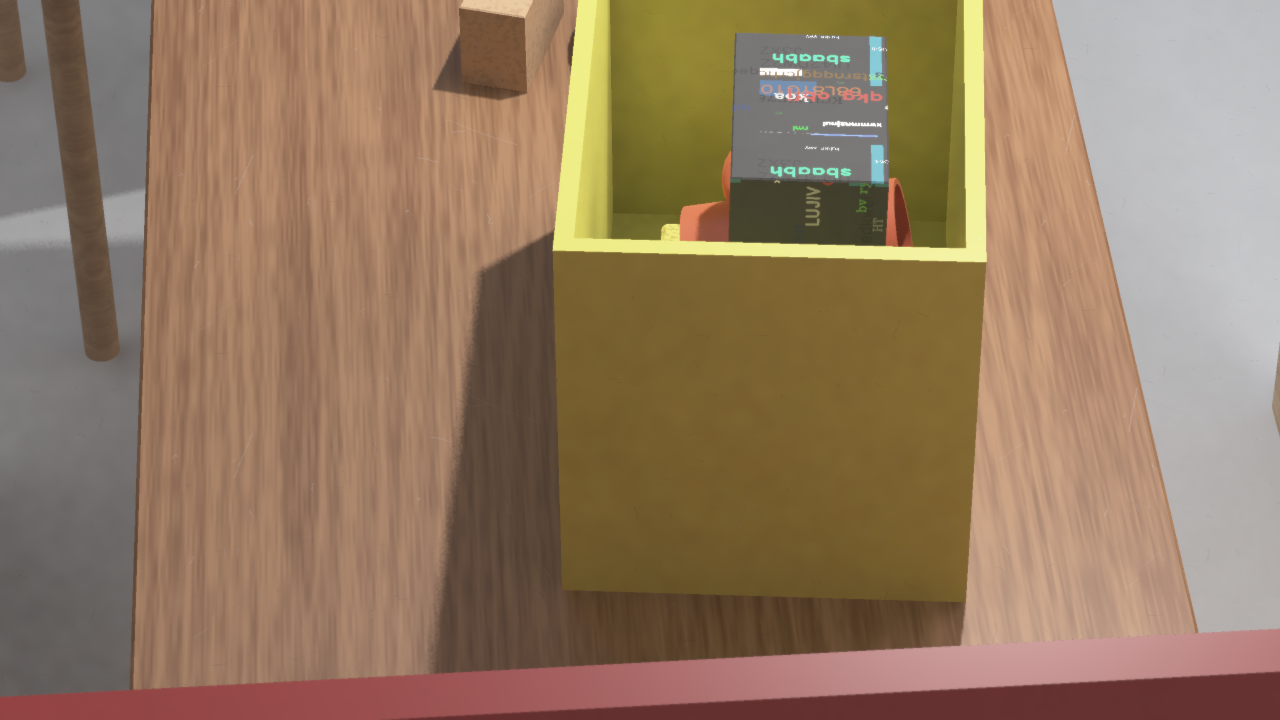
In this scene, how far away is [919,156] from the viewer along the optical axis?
90.55 inches

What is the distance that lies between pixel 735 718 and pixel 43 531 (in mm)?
1881

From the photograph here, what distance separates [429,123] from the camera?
7.881 feet

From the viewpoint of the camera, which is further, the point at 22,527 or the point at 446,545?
the point at 22,527

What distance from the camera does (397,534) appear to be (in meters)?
2.15

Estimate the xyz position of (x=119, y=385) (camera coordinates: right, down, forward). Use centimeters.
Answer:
(-41.0, 2.0, 337.2)

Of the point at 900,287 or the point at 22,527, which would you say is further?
the point at 22,527

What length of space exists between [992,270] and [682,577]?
11.76 inches

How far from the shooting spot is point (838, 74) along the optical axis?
2.09m

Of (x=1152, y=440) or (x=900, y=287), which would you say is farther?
(x=1152, y=440)

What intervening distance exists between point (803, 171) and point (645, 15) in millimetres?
250

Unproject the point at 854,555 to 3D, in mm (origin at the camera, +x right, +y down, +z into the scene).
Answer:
(105, 96, 2096)

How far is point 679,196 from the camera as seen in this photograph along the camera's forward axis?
91.60 inches

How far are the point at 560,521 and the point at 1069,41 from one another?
66.73 inches

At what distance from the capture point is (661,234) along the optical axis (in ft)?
7.42

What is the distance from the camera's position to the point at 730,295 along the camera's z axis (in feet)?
6.53

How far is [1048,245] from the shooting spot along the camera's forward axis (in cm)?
231.8

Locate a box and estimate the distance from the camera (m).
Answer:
[506, 40], 2.400 m
